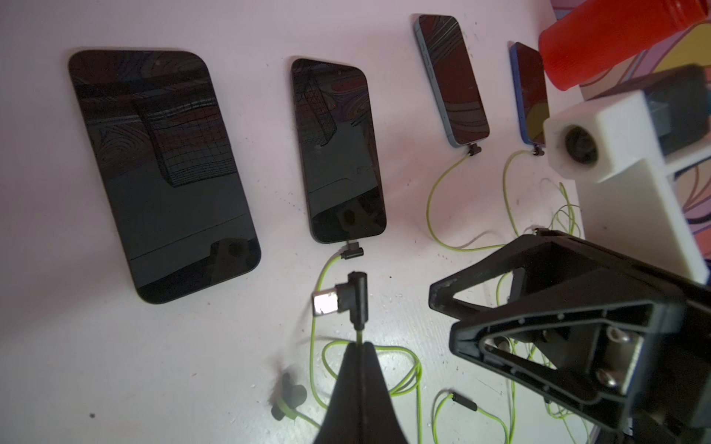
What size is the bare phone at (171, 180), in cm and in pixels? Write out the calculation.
True span ≈ 15.1 cm
Endpoints: (131, 50), (205, 288)
Span in the image = √((205 - 131)² + (288 - 50)²) = 249 px
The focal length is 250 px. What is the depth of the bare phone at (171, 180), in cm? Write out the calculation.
Depth = focal length · true span / span in the image = 250 · 15.1 / 249 = 15.2 cm
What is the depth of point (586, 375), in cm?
11.9
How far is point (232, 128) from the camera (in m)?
0.19
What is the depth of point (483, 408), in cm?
26.1
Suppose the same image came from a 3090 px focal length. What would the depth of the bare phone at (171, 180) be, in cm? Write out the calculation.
Depth = focal length · true span / span in the image = 3090 · 15.1 / 249 = 187.4 cm
